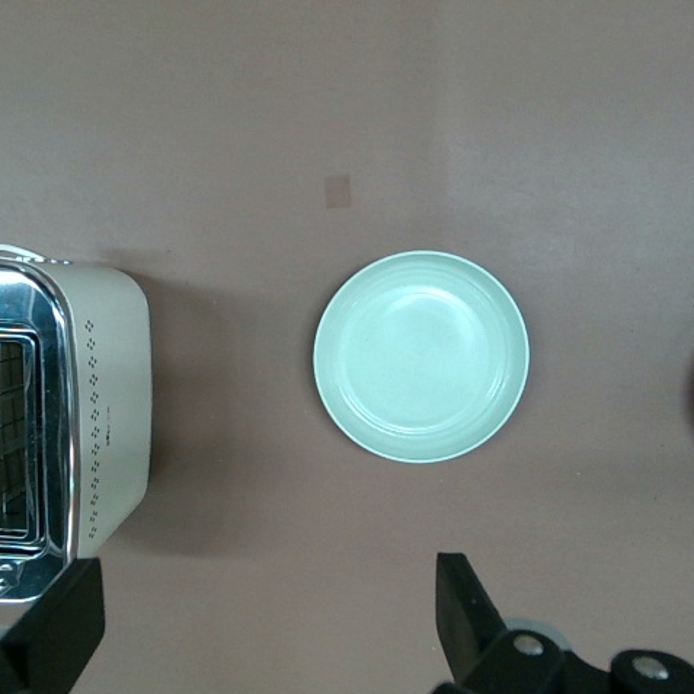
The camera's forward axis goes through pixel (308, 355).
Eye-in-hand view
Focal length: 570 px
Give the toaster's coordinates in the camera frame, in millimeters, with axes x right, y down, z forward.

(-157, 30, 428)

